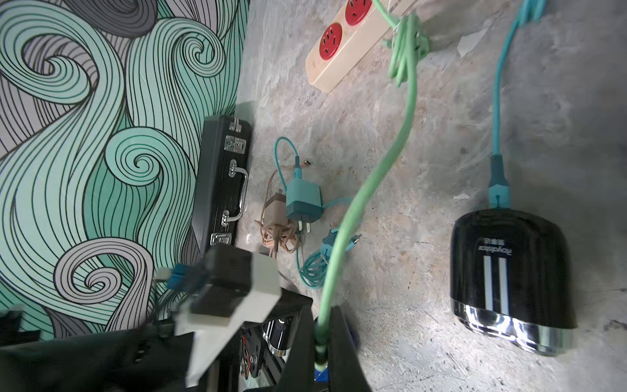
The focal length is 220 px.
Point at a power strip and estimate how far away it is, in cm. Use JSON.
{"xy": [358, 27], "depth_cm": 22.7}
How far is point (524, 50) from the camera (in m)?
0.147
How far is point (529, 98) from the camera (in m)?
0.143
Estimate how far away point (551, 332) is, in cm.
11.1
